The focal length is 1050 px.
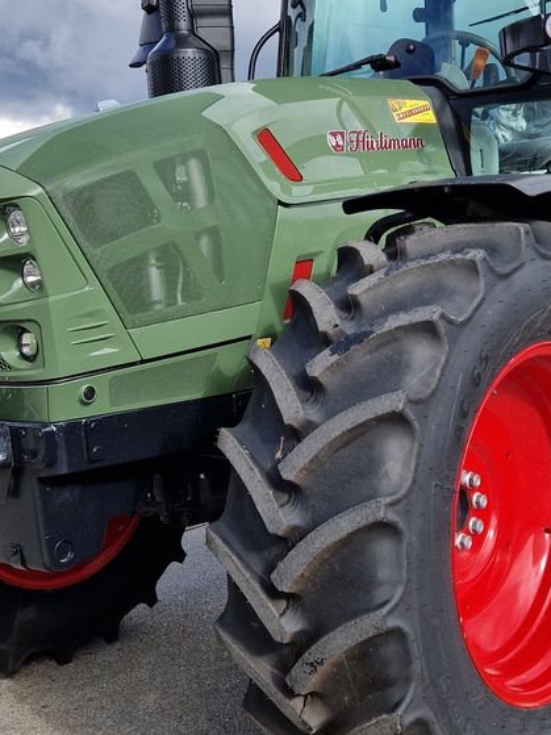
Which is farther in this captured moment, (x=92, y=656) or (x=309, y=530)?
(x=92, y=656)

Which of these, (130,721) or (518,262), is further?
(130,721)

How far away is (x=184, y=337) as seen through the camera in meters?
2.38

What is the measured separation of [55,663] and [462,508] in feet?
5.03

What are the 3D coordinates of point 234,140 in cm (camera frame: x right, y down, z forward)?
(-9, -53, 243)

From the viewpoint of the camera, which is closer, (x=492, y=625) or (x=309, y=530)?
(x=309, y=530)

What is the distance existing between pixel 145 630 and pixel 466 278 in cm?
200

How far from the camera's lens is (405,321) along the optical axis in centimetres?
191

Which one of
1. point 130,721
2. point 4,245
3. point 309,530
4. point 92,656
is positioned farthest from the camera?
point 92,656

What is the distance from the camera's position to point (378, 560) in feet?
5.88

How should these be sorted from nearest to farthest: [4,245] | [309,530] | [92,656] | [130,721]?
[309,530] < [4,245] < [130,721] < [92,656]

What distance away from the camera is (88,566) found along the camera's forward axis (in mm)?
3279

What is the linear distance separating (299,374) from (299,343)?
3.1 inches

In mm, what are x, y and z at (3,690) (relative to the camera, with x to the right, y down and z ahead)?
(-777, 928, 3097)

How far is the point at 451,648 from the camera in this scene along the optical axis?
1920 millimetres

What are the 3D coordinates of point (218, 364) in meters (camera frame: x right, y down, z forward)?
(-0.13, -0.01, 2.43)

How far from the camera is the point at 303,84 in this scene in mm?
2789

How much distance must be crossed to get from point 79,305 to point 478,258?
0.84m

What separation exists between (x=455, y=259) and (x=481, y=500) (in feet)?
2.10

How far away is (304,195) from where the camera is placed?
251 centimetres

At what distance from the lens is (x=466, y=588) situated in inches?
94.4

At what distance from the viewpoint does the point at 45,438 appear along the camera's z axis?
2.22 m

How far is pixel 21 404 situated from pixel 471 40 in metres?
1.72
